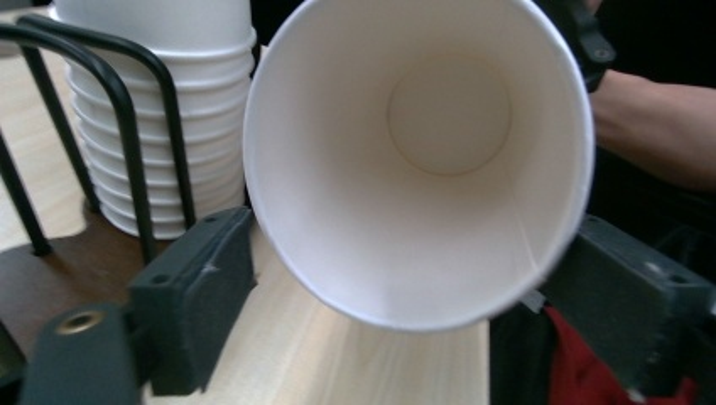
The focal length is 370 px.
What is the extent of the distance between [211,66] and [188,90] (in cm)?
1.5

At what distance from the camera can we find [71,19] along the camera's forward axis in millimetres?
147

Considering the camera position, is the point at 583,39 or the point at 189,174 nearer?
the point at 583,39

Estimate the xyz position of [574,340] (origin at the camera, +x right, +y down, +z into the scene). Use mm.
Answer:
(185, 117, 307)

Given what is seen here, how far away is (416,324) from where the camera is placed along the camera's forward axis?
91mm

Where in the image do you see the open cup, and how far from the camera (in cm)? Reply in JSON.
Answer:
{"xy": [423, 161], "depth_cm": 16.2}

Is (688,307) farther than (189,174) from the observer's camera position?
No

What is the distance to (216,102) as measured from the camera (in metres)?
0.181

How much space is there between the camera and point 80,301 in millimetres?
177

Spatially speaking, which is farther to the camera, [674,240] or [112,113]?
[674,240]

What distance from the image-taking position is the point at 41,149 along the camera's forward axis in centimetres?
26.9

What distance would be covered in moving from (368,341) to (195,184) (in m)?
0.132

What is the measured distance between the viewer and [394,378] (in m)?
0.196

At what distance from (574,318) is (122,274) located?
8.19 inches

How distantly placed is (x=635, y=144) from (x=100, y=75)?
338 millimetres

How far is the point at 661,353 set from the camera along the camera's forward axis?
0.061 meters

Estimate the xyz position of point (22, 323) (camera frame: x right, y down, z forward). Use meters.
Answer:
(-0.151, 0.055, 0.164)

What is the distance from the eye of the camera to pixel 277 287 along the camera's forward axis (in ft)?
0.737
